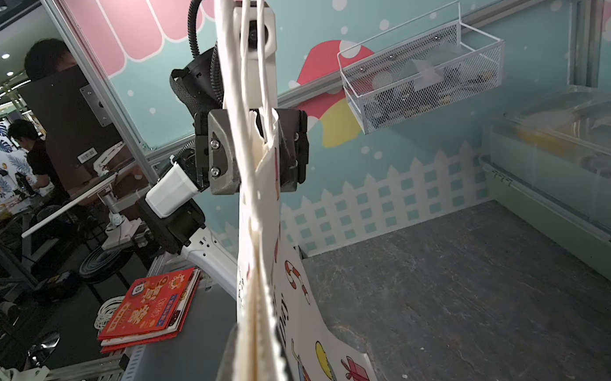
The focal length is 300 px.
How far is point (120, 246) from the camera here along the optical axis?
1.248m

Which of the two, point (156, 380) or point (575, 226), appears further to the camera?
point (156, 380)

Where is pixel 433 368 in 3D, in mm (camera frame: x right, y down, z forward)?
(210, 283, 565)

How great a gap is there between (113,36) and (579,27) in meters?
1.002

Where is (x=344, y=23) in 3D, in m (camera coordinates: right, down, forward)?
(0.080, -0.343, 0.659)

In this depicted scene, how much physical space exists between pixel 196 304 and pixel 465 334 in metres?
0.652

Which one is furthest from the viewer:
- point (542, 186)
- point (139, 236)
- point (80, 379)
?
point (139, 236)

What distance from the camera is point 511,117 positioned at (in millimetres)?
710

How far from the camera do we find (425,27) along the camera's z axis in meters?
0.678

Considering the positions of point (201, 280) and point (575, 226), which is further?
point (201, 280)

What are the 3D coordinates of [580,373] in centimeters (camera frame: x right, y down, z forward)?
(39.0, 24.7, 52.0)

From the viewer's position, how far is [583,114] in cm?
64.4

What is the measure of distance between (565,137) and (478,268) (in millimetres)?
274

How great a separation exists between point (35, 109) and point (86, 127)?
123 millimetres

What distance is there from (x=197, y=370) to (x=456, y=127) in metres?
0.832

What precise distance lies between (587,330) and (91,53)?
1.066 m

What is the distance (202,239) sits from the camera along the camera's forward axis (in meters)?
0.561

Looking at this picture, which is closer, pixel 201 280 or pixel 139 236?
pixel 201 280

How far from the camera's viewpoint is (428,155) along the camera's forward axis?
32.62 inches

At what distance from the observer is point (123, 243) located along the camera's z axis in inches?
48.74

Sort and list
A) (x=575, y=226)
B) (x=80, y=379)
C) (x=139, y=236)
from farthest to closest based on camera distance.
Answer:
(x=139, y=236)
(x=80, y=379)
(x=575, y=226)

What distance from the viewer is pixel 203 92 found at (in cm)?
30.9

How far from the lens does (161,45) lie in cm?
62.3
